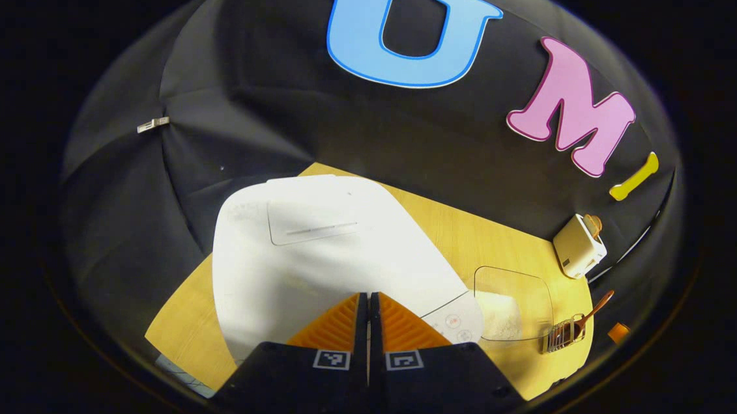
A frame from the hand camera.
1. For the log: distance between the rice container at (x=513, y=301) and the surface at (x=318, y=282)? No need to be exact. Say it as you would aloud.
forty-five centimetres
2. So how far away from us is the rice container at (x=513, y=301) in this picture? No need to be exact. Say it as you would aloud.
thirty-five centimetres
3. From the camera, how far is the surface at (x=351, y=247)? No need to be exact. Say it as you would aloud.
twenty-one centimetres
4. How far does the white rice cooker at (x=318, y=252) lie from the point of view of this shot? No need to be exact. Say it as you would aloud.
nineteen centimetres
